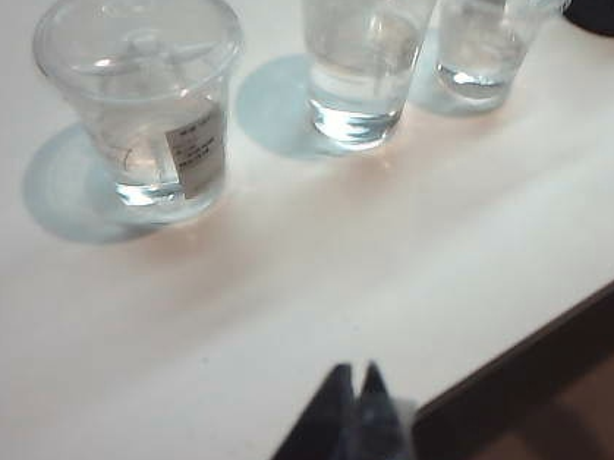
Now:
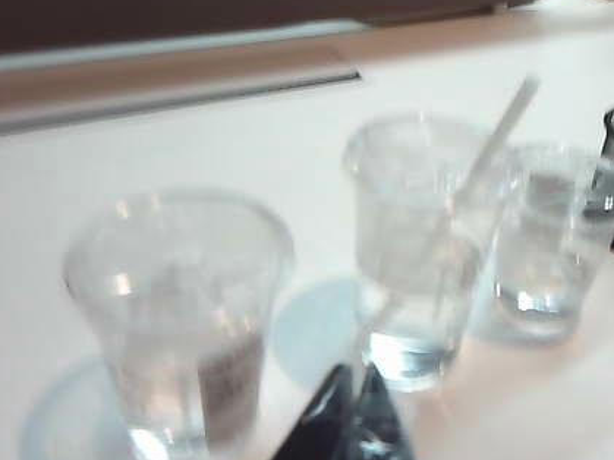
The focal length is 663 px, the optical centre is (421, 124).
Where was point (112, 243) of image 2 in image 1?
[72, 25]
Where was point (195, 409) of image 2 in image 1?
[170, 166]
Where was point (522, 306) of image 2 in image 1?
[458, 80]
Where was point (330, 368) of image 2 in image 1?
[288, 132]
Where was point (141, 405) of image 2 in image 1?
[122, 163]
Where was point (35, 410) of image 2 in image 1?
[28, 165]
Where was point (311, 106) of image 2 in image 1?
out of view
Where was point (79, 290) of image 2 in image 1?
[49, 67]
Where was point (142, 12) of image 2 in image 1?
out of view
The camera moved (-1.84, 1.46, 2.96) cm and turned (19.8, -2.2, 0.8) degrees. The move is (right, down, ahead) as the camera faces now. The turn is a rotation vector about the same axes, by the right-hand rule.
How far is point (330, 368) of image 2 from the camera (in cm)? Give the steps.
In image 1: (288, 132)
Lens distortion: small
With the camera's turn undone = (288, 132) rotated by (-19.8, 2.2, -0.8) degrees = (308, 373)
Disparity in x = 308 - 330 = -22 px
Pixels from centre = 308 - 421 = -113 px
Depth = (focal length × move right - pixels from centre × move ahead) / disparity = (663 × (-1.84) - (-113) × 2.96) / (-22) = (-1219.92 - (-334.48)) / (-22) = -885.44 / (-22) = 40.2 cm
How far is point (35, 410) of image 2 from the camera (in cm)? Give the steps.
In image 1: (28, 165)
Lens distortion: small
With the camera's turn undone = (28, 165) rotated by (-19.8, 2.2, -0.8) degrees = (32, 412)
Disparity in x = 32 - 35 = -3 px, too small to triangulate
Estimated depth ≈ 35.0 cm
